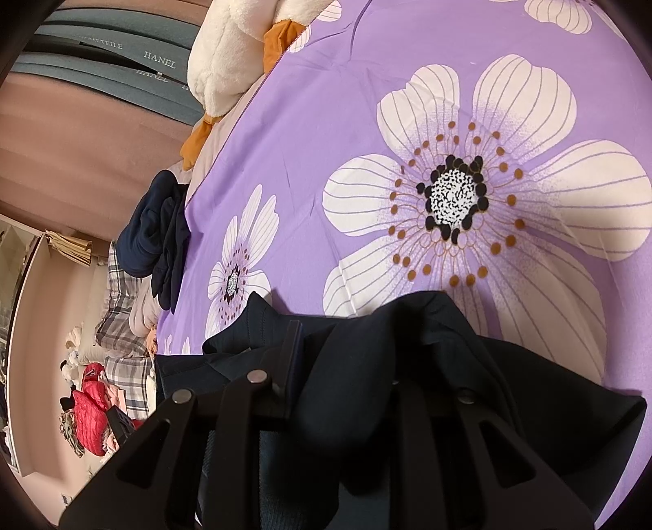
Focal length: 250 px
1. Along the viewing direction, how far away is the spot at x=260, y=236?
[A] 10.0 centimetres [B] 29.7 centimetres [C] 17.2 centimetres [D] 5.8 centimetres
B
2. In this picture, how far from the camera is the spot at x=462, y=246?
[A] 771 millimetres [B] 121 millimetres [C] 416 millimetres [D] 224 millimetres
B
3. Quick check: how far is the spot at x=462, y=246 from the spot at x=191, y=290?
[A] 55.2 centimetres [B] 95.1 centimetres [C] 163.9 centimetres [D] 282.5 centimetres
A
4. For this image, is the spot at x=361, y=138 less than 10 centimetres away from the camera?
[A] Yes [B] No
B
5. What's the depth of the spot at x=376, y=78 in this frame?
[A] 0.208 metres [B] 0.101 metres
A
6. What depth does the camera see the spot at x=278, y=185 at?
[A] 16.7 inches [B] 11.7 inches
B
